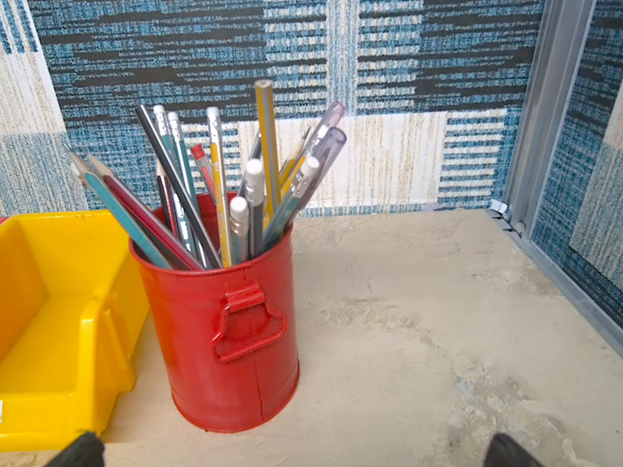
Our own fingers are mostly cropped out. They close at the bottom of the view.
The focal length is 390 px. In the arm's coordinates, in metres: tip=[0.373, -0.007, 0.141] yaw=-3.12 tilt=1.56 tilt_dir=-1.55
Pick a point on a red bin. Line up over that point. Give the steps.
Red bin: pixel (222, 313)
Spot straight below the gripper: below the picture
Gap right in the picture: about -0.037 m
Gap up in the picture: about 0.101 m
Picture right, in the arm's axes = (cos(yaw), sin(yaw)) = (cos(-3.12), sin(-3.12)) = (-1.000, -0.022)
Picture up, in the arm's axes = (-sin(yaw), cos(yaw)) = (0.022, -1.000)
Move = gap right * picture right + gap up * picture up = -0.037 * (-1.000, -0.022) + 0.101 * (0.022, -1.000) = (0.039, -0.100) m
New position = tip + move = (0.373, -0.007) + (0.039, -0.100) = (0.412, -0.107) m
Distance to move = sqrt(0.039^2 + (-0.100)^2) = 0.107 m
Lined up already (within 0.02 m)? 0.107 >= 0.02, so no
